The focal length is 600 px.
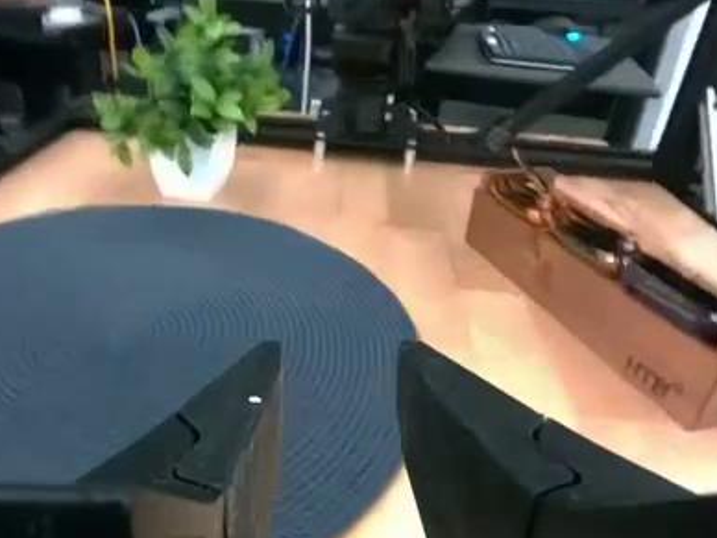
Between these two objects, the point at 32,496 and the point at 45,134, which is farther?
the point at 45,134

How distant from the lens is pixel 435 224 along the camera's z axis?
1.856 ft

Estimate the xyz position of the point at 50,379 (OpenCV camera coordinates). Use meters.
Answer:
(-0.170, 0.062, 0.313)

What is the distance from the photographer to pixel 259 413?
0.238ft

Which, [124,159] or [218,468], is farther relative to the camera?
[124,159]

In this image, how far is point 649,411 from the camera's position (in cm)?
36.5

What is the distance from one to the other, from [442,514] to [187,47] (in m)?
0.468

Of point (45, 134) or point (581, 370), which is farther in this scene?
point (45, 134)

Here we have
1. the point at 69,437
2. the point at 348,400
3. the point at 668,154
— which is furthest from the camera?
the point at 668,154

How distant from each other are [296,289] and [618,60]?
1.561ft

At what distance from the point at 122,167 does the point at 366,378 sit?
0.388 m

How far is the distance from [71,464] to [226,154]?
342mm

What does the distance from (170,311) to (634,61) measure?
2.778 ft

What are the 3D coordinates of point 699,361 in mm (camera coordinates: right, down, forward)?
(180, 49, 342)

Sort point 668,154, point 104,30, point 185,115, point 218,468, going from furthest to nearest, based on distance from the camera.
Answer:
point 104,30
point 668,154
point 185,115
point 218,468

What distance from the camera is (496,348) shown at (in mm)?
402

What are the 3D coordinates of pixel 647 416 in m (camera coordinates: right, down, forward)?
(0.163, 0.084, 0.362)

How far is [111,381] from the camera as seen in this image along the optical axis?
12.61 inches

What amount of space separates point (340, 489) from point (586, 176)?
0.576 m

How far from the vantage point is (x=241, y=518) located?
0.208ft

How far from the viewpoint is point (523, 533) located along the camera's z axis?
67mm

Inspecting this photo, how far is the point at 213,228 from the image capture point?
50.1 cm

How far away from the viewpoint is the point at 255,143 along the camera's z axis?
0.715m
